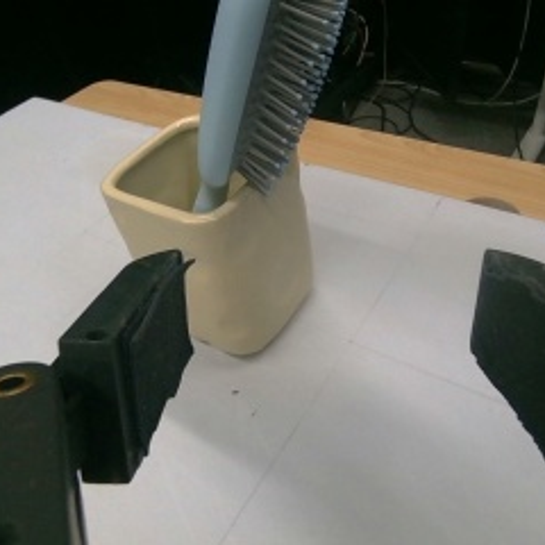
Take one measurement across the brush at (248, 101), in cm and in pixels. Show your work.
Real span ≈ 4.3 cm
Edge pixels: (203, 92), (310, 114)
Span in the image = √((310 − 203)² + (114 − 92)²) = 109 px
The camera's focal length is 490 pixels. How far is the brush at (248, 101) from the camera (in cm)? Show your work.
Distance from the camera = focal length × real span / span in the image = 490 × 4.3 / 109 = 19.3 cm
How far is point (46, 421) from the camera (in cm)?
6.1
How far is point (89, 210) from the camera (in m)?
0.417
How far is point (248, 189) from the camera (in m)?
0.222
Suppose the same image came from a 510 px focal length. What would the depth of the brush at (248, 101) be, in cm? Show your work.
Distance from the camera = focal length × real span / span in the image = 510 × 4.3 / 109 = 20.1 cm
